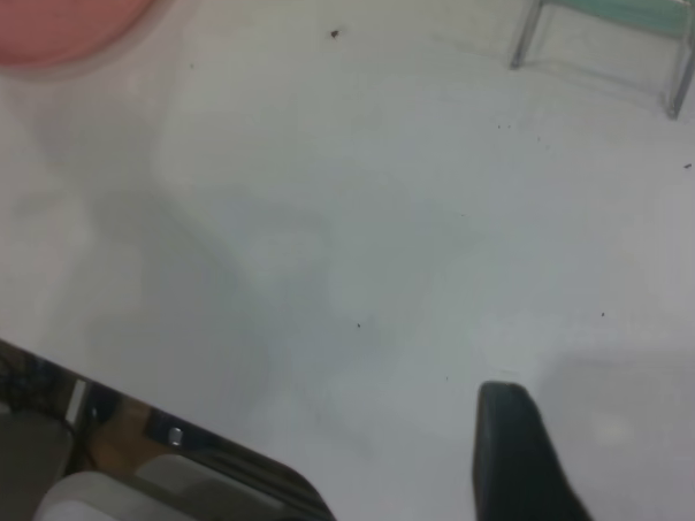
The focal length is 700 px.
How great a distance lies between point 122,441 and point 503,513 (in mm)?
1272

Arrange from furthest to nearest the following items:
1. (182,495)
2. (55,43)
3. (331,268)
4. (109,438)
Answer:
(109,438)
(182,495)
(55,43)
(331,268)

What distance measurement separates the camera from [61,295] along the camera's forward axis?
0.433m

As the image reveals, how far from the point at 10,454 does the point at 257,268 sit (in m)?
0.949

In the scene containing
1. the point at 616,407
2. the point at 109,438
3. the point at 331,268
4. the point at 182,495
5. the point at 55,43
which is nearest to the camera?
the point at 616,407

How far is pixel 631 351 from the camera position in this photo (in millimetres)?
350

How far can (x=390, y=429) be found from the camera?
0.372 m

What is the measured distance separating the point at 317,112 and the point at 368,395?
166 millimetres

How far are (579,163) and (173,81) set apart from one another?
0.811 feet

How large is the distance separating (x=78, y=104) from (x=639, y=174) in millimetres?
339

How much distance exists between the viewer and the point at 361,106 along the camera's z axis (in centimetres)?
40.5

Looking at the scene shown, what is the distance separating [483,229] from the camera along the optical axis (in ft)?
1.237

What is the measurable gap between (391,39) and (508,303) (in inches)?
6.52

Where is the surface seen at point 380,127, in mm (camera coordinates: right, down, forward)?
(19, -76, 400)

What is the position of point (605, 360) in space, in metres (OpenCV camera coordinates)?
(0.128, 0.050, 0.352)

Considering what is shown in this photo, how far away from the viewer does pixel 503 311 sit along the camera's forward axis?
14.48 inches

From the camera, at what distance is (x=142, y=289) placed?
0.420 metres

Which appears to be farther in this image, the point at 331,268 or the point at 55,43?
the point at 55,43

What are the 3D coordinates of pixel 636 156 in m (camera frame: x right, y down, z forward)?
(0.148, -0.053, 0.364)

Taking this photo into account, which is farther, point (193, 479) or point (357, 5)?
point (193, 479)

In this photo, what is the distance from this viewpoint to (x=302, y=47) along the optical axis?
16.52 inches

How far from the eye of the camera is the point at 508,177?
378mm

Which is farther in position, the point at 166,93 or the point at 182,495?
the point at 182,495
